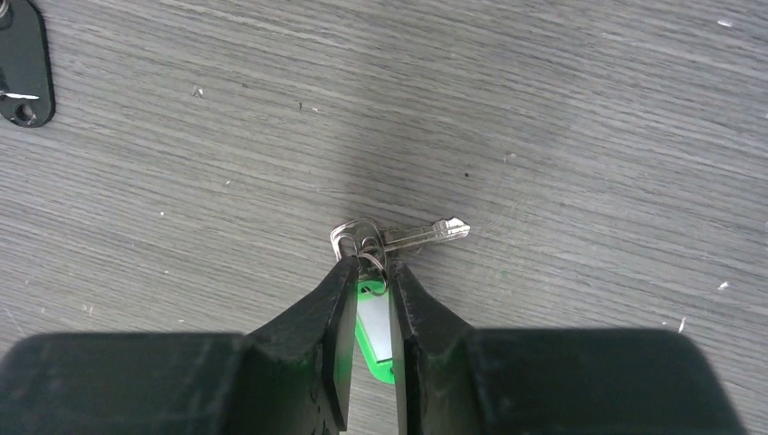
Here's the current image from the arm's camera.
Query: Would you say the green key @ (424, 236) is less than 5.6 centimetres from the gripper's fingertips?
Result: Yes.
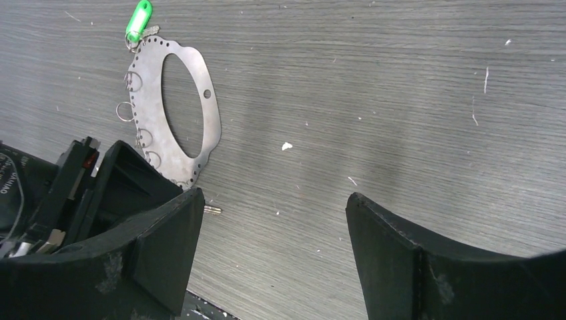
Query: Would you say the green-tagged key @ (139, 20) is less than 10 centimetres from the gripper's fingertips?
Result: No.
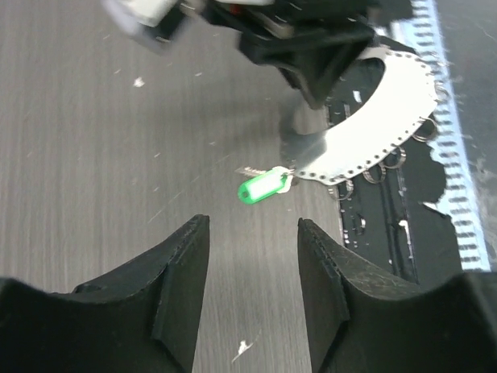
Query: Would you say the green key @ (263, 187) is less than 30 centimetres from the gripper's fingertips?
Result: Yes.
